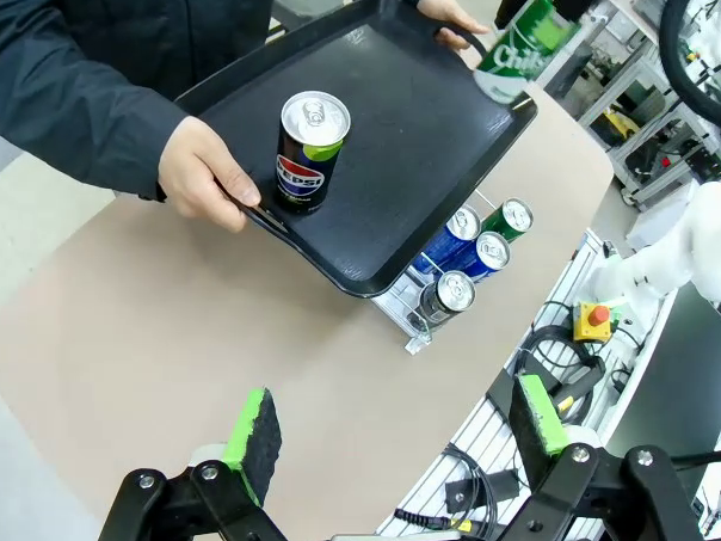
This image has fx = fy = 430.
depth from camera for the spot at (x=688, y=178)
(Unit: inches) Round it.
71 inches.

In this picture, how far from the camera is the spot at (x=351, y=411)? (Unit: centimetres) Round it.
56 centimetres.

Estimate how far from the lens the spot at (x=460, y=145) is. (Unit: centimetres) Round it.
Roughly 50 centimetres.

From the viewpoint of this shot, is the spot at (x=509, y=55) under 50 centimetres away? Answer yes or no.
yes

